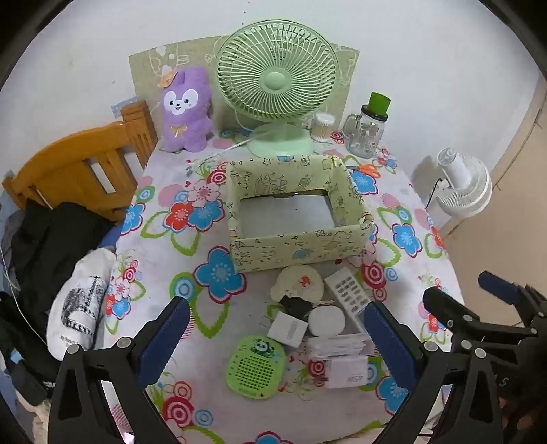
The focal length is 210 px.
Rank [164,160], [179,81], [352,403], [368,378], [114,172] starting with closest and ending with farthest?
[352,403] → [368,378] → [179,81] → [164,160] → [114,172]

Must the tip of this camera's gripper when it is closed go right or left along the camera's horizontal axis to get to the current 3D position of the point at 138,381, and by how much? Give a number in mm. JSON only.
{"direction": "left", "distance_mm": 45}

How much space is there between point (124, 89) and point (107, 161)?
246 millimetres

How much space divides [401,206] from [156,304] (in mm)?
541

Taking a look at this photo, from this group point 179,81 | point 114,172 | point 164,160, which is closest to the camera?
point 179,81

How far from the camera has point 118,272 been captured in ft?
0.970

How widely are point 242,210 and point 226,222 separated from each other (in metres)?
0.036

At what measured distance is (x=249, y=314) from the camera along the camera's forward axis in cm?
28.9

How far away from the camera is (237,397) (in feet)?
0.732

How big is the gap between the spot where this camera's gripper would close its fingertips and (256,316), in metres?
0.178

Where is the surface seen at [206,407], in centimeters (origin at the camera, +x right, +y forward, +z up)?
(-9.6, 20.9, -23.4)

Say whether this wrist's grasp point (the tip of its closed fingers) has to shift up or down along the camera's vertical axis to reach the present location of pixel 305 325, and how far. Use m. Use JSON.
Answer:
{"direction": "down", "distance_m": 0.082}

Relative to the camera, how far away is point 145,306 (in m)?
0.276

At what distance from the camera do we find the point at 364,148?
1.575ft

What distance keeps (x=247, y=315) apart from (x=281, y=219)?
0.176 meters

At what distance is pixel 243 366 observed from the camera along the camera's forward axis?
0.243 m

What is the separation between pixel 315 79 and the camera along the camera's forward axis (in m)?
0.264

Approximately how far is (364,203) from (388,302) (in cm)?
17.4

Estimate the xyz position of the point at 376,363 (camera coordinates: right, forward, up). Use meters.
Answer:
(0.157, 0.256, -0.193)

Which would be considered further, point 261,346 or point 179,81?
point 179,81

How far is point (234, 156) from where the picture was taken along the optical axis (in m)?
0.470

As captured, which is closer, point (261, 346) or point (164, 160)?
point (261, 346)

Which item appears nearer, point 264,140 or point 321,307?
point 321,307

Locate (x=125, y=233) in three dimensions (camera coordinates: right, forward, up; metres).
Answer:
(-0.299, 0.340, 0.010)

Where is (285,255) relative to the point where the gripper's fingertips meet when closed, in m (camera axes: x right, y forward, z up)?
(0.014, 0.155, 0.011)

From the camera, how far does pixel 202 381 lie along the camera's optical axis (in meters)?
0.230

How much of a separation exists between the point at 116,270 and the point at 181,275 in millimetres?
138
